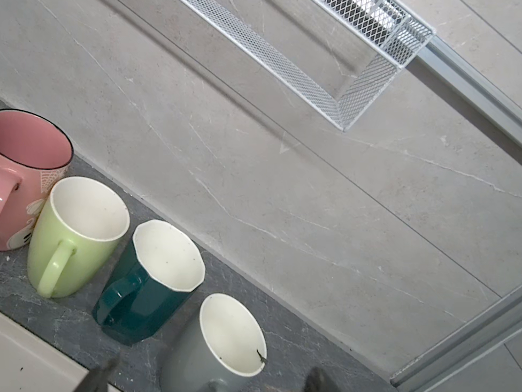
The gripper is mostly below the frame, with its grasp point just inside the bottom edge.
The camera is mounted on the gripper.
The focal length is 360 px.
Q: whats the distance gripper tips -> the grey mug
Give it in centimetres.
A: around 25.0 centimetres
